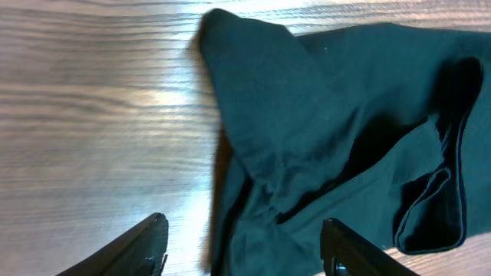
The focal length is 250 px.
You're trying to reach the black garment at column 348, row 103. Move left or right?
right

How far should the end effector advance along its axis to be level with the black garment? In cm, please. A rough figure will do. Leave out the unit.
13

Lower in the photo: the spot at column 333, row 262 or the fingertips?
the spot at column 333, row 262

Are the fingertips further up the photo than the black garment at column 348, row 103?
no

